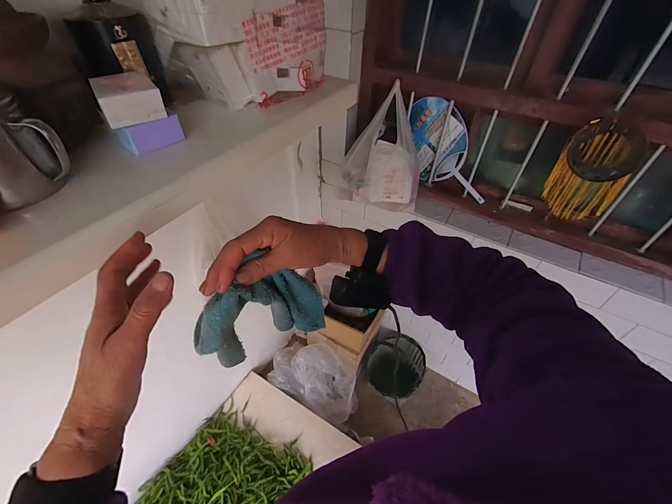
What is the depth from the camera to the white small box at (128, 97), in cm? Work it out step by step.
Edge pixels: (97, 103), (159, 89)
True size parallel to the image plane ≈ 8.1 cm
Size in the image = √((159 - 97)² + (103 - 89)²) = 64 px
Focal length ≈ 310 px
Distance = focal length · true size / size in the image = 310 · 8.1 / 64 = 39.2 cm
